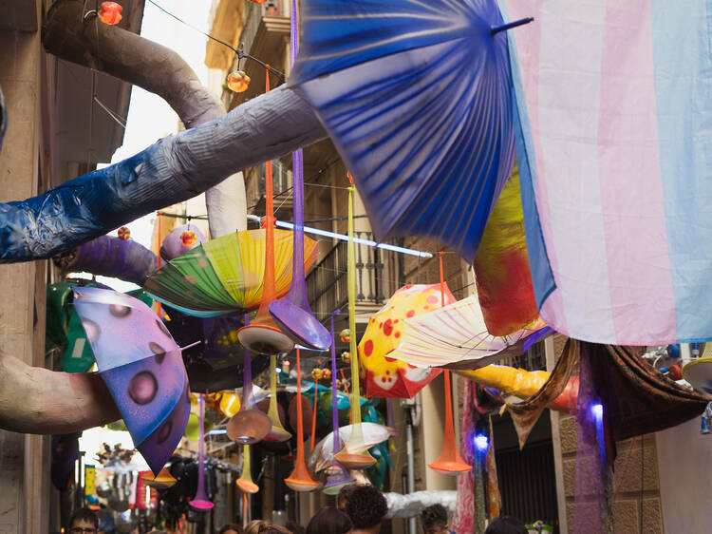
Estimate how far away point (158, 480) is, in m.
10.32
